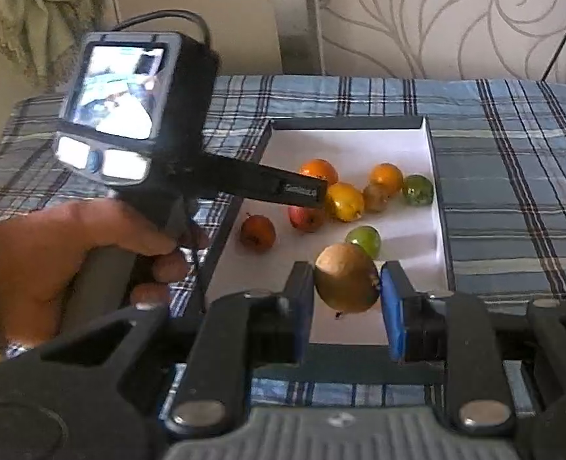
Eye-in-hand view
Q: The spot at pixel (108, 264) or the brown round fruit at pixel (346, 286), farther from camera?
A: The spot at pixel (108, 264).
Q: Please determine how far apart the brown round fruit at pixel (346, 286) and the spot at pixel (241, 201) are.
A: 30 cm.
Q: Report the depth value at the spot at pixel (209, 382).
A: 7 cm.
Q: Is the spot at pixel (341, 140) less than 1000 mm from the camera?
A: Yes.
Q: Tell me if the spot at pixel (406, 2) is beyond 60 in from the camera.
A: No.
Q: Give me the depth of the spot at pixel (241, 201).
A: 43 cm.
